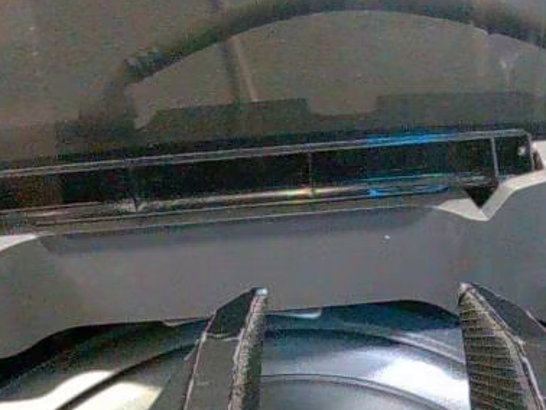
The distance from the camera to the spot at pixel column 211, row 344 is 8.6 cm.
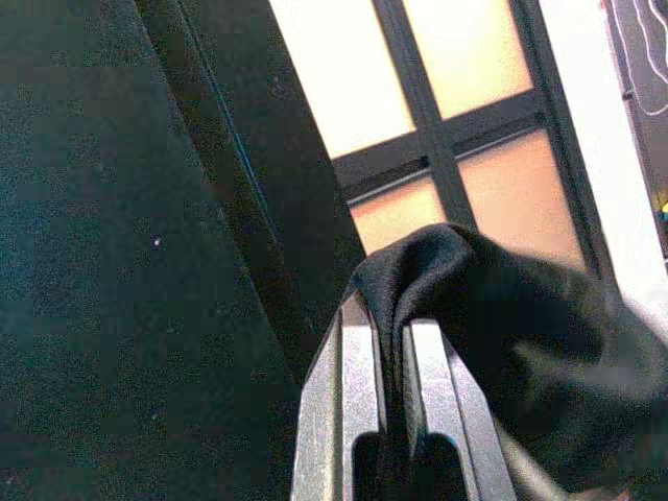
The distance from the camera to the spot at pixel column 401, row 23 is 71.4 cm.
